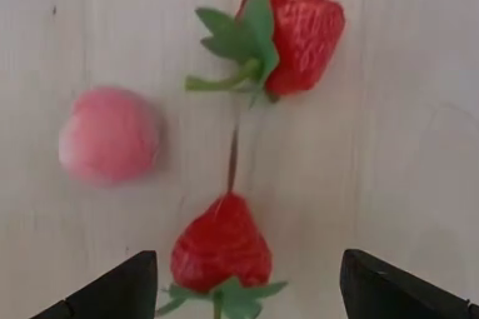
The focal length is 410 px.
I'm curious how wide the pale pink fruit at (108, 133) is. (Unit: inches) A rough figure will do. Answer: About 1 in.
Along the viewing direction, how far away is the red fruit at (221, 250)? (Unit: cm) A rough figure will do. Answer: I'd say 11 cm.
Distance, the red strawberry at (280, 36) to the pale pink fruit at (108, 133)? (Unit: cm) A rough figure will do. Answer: ~5 cm
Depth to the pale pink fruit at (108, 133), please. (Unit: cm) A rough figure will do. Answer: It's roughly 11 cm from the lens.
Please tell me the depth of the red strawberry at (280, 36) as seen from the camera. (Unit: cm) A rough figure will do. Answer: Roughly 11 cm from the viewpoint.
